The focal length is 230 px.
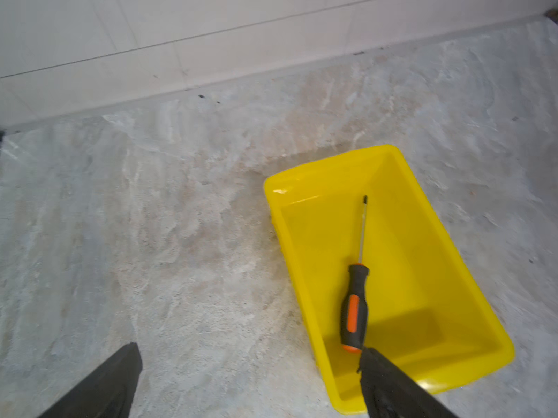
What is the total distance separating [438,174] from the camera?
0.390m

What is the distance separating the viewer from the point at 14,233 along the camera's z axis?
0.318 meters

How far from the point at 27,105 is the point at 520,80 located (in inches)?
34.88

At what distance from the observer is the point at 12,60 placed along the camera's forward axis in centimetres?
32.3

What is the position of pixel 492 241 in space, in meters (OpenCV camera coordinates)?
(0.291, 0.042, 0.355)

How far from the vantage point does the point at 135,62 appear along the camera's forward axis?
385mm

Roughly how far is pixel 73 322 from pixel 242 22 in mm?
491

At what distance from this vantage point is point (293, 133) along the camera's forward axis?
40.9cm

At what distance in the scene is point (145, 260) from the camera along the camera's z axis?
1.029ft

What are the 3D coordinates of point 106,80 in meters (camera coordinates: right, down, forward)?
(-0.309, -0.214, 0.391)

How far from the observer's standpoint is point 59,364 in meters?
0.260

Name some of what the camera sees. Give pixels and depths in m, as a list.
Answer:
- yellow bin (440, 232): 0.287 m
- screwdriver (355, 307): 0.286 m

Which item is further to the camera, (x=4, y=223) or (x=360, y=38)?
(x=360, y=38)

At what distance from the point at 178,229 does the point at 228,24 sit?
326 millimetres

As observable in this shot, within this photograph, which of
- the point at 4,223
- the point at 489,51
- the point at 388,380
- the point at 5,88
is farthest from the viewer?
the point at 489,51

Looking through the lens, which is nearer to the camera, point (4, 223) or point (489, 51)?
point (4, 223)

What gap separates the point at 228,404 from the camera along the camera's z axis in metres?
0.261

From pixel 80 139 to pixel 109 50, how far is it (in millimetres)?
153
